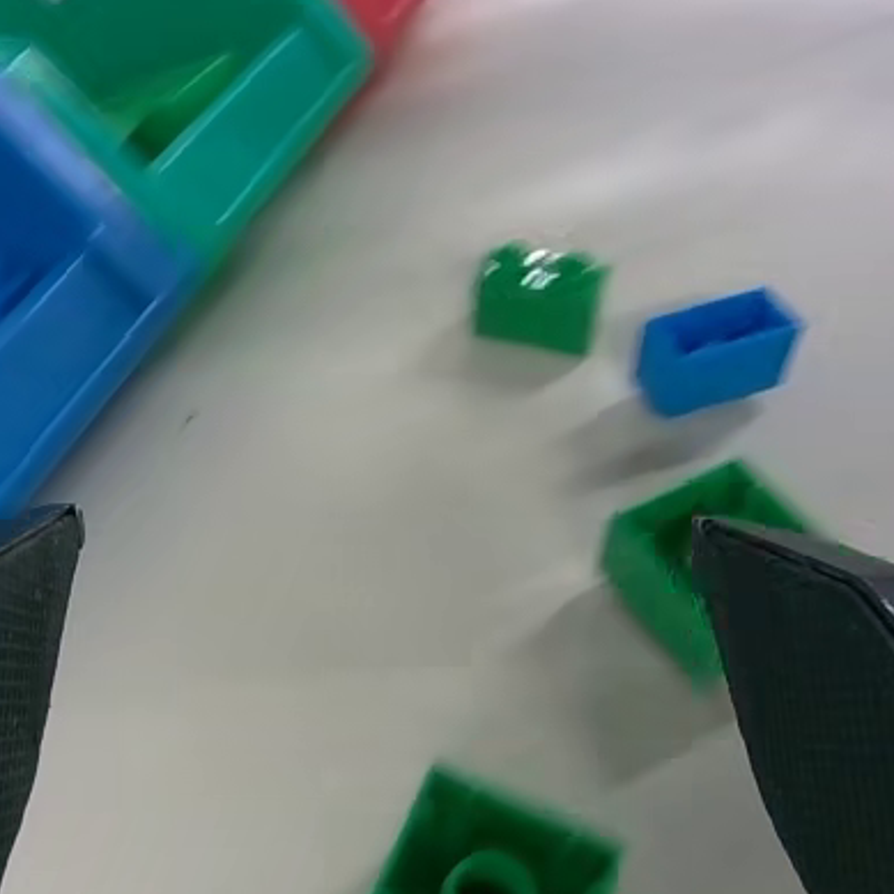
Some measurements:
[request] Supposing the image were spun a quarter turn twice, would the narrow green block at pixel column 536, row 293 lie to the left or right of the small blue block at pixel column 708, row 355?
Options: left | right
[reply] right
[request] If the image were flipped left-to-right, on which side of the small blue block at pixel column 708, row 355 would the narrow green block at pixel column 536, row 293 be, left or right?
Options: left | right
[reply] right
